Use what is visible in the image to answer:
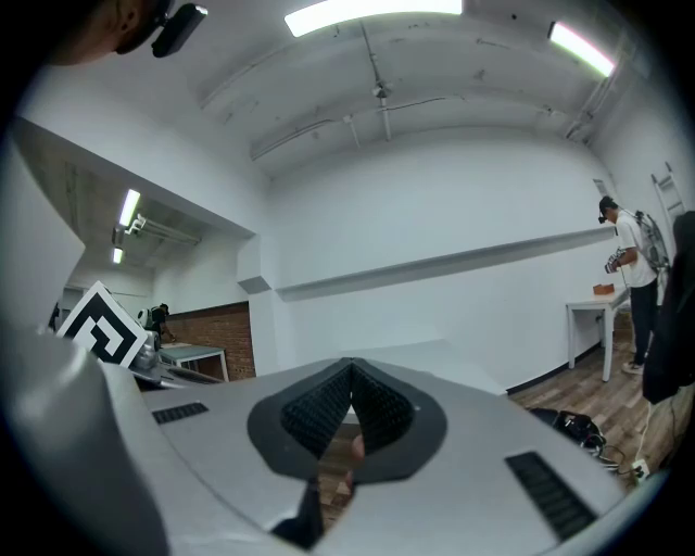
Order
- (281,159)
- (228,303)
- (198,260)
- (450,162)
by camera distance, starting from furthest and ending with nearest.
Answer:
(198,260)
(228,303)
(281,159)
(450,162)

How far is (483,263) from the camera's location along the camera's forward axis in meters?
1.331

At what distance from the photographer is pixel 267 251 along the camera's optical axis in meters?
1.771

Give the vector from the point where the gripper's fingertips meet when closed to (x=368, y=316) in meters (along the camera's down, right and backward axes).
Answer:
(0.310, 0.184, -1.486)

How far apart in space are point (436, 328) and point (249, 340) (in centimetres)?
237.4

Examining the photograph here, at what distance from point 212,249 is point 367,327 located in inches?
115.56

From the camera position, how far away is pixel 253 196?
1734 millimetres

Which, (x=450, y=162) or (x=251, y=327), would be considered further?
(x=251, y=327)

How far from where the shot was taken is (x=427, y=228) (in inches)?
54.88

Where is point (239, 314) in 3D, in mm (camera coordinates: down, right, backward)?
(515, -1663, -2149)

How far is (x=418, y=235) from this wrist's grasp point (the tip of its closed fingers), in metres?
1.519

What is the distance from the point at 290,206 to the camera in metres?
1.878

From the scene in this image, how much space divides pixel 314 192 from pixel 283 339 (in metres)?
1.760

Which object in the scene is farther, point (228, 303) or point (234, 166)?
point (228, 303)

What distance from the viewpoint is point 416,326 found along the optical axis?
145.5 centimetres

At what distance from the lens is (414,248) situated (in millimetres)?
1407

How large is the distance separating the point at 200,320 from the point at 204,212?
2.492m

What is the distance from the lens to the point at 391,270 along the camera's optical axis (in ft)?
5.189

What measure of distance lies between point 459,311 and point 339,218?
1505 millimetres

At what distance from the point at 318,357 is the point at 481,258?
1975 millimetres

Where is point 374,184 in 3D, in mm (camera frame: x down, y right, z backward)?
(-1027, 249, -1599)

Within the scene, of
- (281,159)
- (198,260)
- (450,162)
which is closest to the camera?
(450,162)

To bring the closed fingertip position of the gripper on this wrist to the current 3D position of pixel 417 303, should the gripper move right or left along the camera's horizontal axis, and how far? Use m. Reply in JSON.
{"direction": "right", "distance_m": 0.637}

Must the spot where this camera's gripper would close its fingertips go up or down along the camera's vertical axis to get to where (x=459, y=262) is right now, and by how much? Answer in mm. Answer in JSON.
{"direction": "up", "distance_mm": 223}

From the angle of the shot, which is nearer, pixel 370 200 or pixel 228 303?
pixel 370 200

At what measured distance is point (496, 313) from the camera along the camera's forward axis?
124.4 centimetres

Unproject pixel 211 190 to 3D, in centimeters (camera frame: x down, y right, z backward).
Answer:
(-86.0, -134.1, -117.5)
